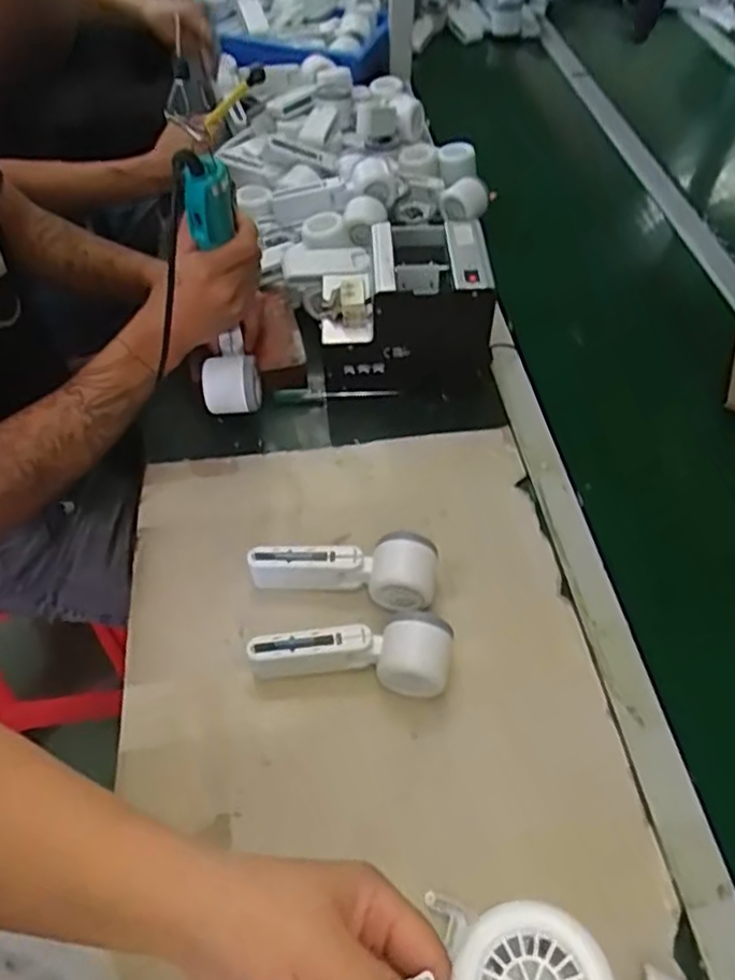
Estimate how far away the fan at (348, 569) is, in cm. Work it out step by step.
Endpoints: (249, 571), (436, 571)
Physical span ≈ 17.1 cm
Span in the image = 436 − 249 = 187 px
Focal length ≈ 700 px
Distance = focal length × physical span / span in the image = 700 × 17.1 / 187 = 64.0 cm
